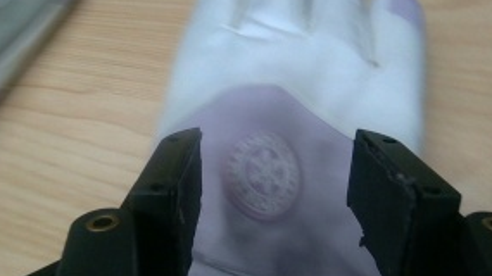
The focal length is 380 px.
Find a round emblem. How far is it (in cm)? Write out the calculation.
Location: (263, 173)
Edges: (263, 131), (263, 218)
Apparent span = 218 − 131 = 87 px
Actual span ≈ 3.3 cm
Distance from the camera = focal length × actual span ÷ apparent span = 380 × 3.3 ÷ 87 = 14.4 cm
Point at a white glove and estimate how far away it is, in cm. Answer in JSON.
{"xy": [299, 69], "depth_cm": 16.0}
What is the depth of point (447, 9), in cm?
19.7
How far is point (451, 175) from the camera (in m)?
0.153
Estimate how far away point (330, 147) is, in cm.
13.8
